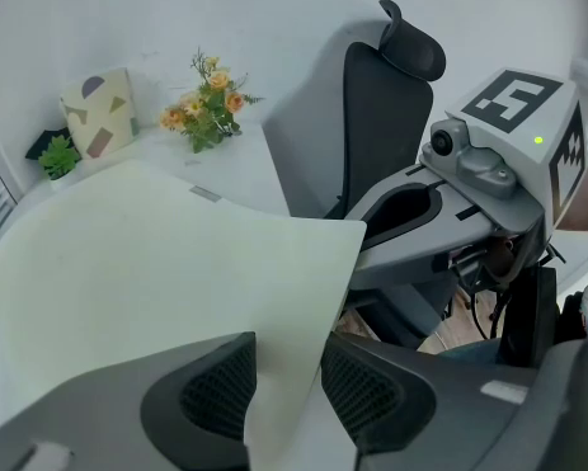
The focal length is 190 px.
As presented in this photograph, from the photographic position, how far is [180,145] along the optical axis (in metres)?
0.372

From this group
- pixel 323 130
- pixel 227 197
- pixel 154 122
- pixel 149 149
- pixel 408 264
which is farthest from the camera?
pixel 323 130

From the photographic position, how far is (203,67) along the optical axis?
0.285 m

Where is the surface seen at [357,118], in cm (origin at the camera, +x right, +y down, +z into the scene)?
(14.5, -26.8, 38.8)

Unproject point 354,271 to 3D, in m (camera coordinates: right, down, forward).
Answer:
(0.035, 0.020, 0.105)

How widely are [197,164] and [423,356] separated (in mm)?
397

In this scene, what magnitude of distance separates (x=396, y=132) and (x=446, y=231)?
491mm

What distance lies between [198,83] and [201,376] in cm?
61.5

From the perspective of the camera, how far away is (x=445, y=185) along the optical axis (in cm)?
11.6

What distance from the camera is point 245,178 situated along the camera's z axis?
311 millimetres

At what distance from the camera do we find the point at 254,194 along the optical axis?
0.285 metres

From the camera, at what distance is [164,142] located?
0.376 meters

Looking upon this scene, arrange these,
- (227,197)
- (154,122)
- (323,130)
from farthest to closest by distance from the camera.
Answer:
(323,130) → (154,122) → (227,197)

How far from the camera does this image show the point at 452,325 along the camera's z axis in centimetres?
121.8

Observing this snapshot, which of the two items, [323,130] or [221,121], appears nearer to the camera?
[221,121]

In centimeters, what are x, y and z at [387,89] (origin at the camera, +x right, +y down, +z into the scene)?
(23.2, -36.1, 37.8)

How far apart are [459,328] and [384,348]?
6.154 ft

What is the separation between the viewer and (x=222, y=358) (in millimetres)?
69

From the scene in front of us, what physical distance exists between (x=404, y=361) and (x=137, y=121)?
708 millimetres

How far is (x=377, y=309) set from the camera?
47.2cm

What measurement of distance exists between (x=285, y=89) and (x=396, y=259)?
1.912ft

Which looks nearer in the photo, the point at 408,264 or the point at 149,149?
the point at 408,264

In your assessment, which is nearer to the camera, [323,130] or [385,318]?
[385,318]
